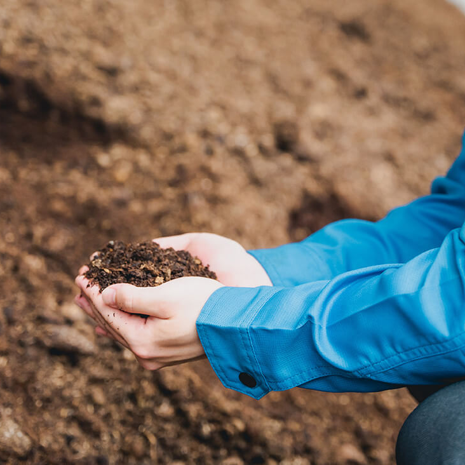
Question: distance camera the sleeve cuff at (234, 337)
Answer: 88.7 cm

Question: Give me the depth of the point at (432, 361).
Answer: 84.1 cm

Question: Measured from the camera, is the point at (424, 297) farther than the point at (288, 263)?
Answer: Nope

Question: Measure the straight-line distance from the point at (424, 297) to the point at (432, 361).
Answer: 7.6 cm

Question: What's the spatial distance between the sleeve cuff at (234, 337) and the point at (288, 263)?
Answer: 21.2 cm

